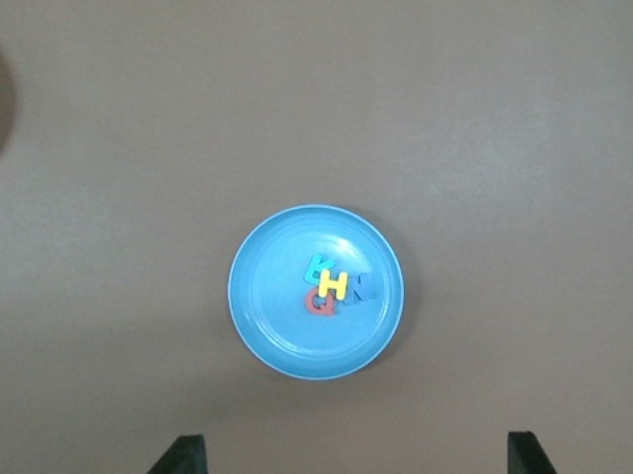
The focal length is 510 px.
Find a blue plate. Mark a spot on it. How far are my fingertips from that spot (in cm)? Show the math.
Where the fingertips would meet: at (358, 440), depth ~ 16.4 cm
Blue plate: at (317, 281), depth ~ 59.0 cm
Forward = object depth - fingertip depth = 59.0 - 16.4 = 42.6 cm
Right of the fingertips ~ -7.6 cm
Down from the fingertips ~ -2.8 cm
Straight-line distance = sqrt(forward**2 + right**2 + down**2) = sqrt(42.6**2 + (-7.6)**2 + (-2.8)**2) = 43.4 cm
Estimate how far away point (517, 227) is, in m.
0.588
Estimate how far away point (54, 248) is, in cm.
60.2
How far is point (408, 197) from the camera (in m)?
0.590
